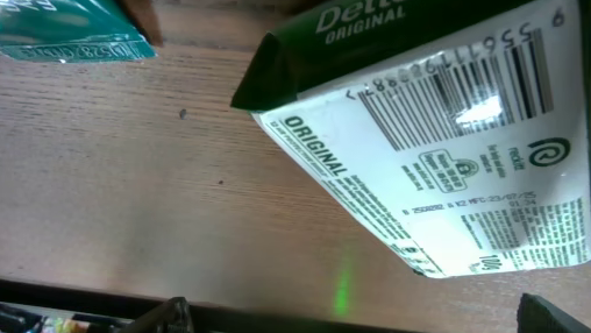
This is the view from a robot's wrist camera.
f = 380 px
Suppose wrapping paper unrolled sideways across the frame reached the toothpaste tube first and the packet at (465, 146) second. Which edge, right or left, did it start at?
Left
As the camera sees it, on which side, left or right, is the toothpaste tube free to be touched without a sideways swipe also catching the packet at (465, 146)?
Left
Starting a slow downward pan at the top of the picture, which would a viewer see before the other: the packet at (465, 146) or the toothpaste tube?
The toothpaste tube
